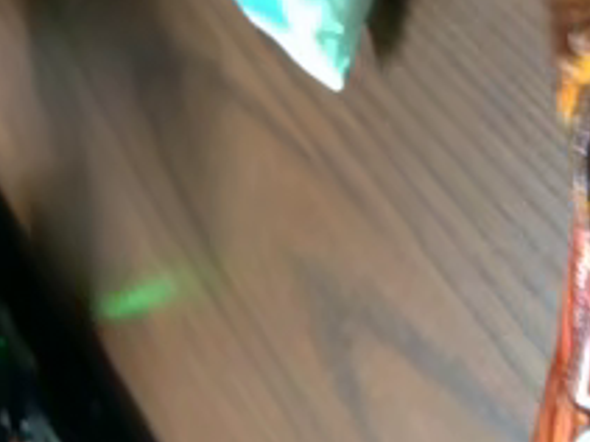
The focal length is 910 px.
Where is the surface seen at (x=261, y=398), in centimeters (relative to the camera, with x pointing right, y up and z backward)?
(-1.0, -5.9, -30.8)

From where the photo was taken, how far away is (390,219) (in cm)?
22.7

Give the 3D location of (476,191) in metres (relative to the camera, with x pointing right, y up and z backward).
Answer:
(0.041, 0.006, -0.198)

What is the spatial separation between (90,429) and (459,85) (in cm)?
28.2

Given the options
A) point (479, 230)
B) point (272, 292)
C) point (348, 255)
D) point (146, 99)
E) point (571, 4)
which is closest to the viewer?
point (571, 4)

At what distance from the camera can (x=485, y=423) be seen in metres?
0.217

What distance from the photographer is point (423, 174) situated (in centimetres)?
21.2

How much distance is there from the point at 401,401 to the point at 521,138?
9.1 cm

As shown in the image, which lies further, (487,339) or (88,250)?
(88,250)

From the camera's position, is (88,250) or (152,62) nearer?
(152,62)

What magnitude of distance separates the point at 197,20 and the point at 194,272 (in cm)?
8.9

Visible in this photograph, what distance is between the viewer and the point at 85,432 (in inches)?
16.45

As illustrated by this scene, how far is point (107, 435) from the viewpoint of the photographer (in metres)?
0.418

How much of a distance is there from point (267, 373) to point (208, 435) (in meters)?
0.062

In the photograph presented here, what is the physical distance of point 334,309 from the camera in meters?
0.258

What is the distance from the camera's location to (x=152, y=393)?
1.261 ft

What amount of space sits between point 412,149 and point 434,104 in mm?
14

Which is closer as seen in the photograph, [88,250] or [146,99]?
[146,99]

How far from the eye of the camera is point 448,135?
0.660ft

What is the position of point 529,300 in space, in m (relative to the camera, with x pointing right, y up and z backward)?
(0.051, -0.018, -0.193)

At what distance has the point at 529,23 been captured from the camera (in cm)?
17.3

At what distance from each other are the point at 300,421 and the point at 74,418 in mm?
165

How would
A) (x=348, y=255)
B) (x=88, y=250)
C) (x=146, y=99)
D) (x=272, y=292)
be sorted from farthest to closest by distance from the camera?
(x=88, y=250) → (x=146, y=99) → (x=272, y=292) → (x=348, y=255)
